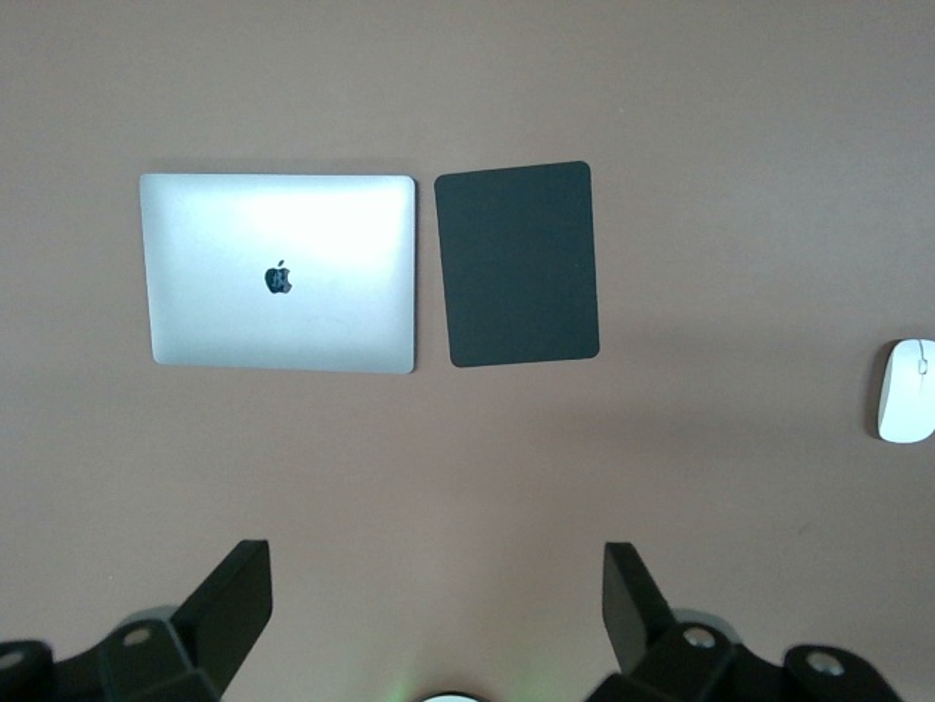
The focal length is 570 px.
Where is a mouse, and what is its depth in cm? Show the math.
Pixel: (905, 391)
Edges: (905, 340), (905, 443)
Apparent span = 443 − 340 = 103 px
True span ≈ 11.2 cm
Depth = focal length × true span ÷ apparent span = 570 × 11.2 ÷ 103 = 62.0 cm
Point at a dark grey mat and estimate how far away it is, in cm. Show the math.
Pixel: (519, 263)
Edges: (511, 168), (529, 362)
Apparent span = √((529 − 511)² + (362 − 168)²) = 195 px
True span ≈ 20.8 cm
Depth = focal length × true span ÷ apparent span = 570 × 20.8 ÷ 195 = 60.8 cm
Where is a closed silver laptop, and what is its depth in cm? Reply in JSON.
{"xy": [279, 272], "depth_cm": 62.1}
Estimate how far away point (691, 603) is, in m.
0.667
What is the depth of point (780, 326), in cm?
60.6
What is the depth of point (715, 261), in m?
0.599
